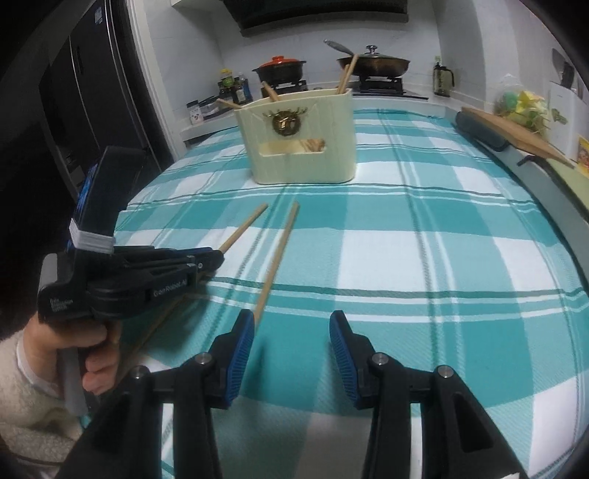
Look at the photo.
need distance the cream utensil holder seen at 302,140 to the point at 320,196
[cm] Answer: 7.8 centimetres.
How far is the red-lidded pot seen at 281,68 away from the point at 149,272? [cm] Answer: 98.4 centimetres.
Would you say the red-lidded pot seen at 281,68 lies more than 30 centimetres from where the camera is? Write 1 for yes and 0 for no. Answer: 1
